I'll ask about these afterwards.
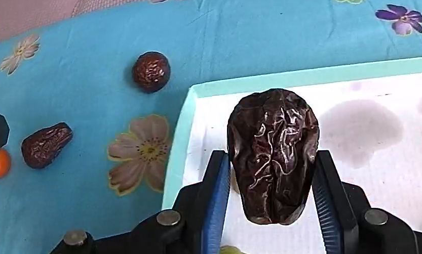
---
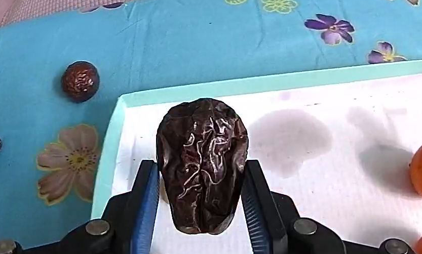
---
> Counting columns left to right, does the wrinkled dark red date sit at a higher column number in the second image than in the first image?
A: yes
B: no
B: no
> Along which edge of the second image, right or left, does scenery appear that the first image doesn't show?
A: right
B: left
A: right
